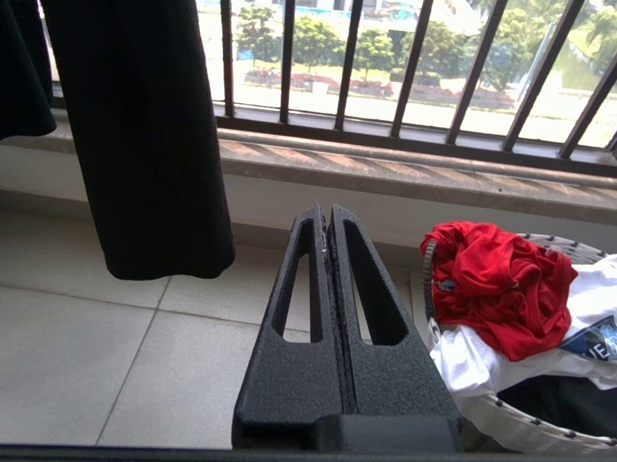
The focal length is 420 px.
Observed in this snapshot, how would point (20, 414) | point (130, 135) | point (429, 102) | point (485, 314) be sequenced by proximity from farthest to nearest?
point (429, 102) > point (20, 414) > point (485, 314) > point (130, 135)

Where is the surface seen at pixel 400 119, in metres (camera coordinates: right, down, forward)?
(0.201, -0.247, 0.934)

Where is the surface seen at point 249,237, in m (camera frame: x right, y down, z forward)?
(-0.160, 0.016, 1.106)

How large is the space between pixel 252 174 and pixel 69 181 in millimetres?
494

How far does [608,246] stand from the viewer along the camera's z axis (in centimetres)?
100.0

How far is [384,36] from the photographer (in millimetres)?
863

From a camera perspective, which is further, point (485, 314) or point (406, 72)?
point (406, 72)

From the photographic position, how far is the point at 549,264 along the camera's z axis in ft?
1.960

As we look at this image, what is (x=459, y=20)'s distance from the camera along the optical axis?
32.68 inches

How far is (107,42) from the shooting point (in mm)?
273

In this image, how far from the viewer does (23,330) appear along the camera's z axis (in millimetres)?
877

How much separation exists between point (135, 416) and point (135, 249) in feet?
1.795

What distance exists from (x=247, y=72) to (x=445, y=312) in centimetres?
67.0

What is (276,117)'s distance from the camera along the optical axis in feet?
3.190

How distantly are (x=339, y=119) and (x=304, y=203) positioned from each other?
21.0 cm

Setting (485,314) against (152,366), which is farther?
(152,366)

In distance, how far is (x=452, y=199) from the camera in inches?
37.33

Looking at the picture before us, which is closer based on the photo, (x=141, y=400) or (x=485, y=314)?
(x=485, y=314)

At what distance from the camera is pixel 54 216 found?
1.126m

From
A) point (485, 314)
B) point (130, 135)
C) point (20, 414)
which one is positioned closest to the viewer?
point (130, 135)

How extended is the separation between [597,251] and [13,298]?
119.8 centimetres

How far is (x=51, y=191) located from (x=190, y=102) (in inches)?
38.63

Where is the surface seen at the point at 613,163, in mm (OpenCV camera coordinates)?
(676, -150, 953)
